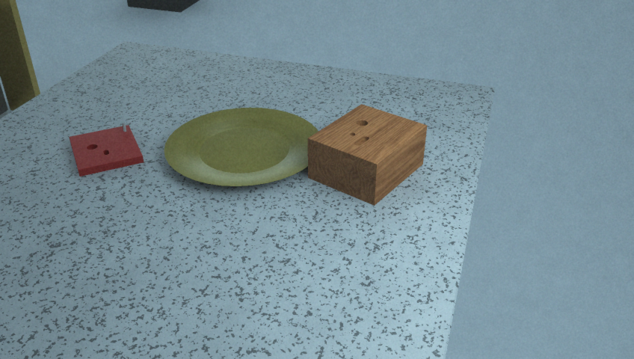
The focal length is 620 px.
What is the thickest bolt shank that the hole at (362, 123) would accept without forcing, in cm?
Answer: 1.7
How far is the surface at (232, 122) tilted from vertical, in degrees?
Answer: 74
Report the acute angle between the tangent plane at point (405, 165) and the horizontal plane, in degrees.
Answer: 90
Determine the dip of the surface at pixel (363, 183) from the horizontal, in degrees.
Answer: 90
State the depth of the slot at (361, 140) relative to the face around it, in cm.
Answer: 0.7
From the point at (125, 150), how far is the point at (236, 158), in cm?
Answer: 16.6
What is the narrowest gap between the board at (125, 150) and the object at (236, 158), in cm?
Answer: 3.1
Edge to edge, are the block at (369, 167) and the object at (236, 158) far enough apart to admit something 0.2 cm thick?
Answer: Yes
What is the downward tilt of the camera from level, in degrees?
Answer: 33
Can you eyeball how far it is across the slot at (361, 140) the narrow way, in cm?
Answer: 1.0
